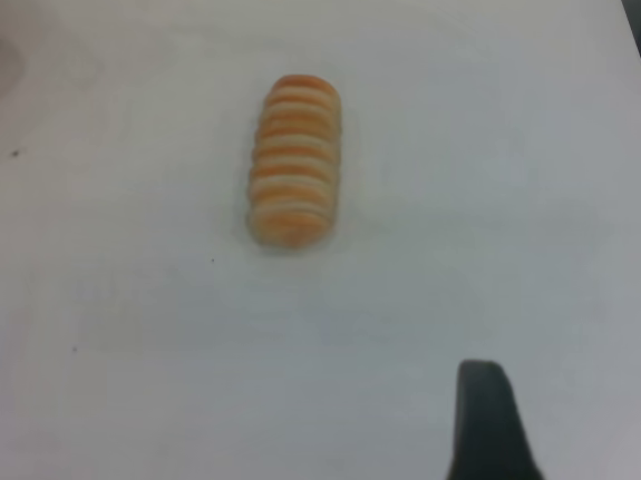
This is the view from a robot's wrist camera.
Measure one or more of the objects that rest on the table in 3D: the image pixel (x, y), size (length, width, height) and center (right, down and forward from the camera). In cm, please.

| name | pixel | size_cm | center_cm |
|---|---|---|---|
| orange striped bread roll | [294, 173] | [13.7, 6.0, 4.3] | [-1.7, -5.4, 49.3] |

